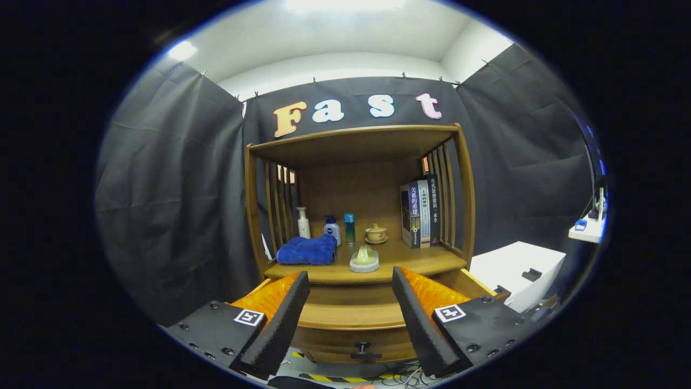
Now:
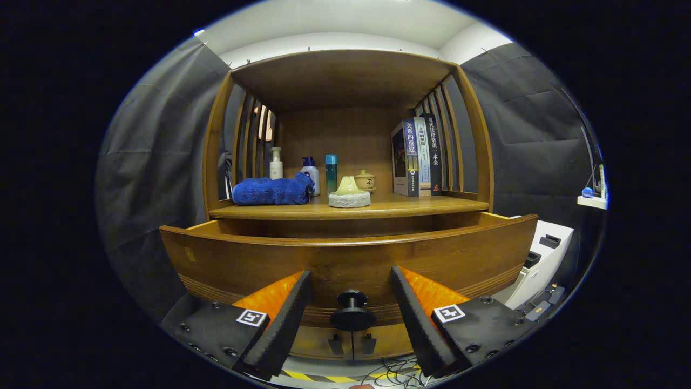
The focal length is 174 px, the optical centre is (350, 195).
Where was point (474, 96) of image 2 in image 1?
[469, 173]
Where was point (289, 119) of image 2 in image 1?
[307, 175]
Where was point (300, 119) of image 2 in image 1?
[318, 175]
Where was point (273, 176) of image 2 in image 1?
[302, 233]
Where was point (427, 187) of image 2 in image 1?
[427, 240]
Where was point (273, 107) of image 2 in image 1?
[292, 165]
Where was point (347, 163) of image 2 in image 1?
[363, 217]
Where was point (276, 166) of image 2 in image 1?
[303, 223]
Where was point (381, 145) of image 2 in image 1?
[392, 198]
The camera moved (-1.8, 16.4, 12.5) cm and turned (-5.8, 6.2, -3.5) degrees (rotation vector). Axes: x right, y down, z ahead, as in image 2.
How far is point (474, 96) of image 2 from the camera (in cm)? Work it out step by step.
Same point in image 1: (469, 173)
Lens distortion: too large to triangulate
Depth ≈ 23.5 cm
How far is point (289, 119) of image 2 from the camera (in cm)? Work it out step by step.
Same point in image 1: (307, 175)
Lens distortion: too large to triangulate
Depth ≈ 63.7 cm
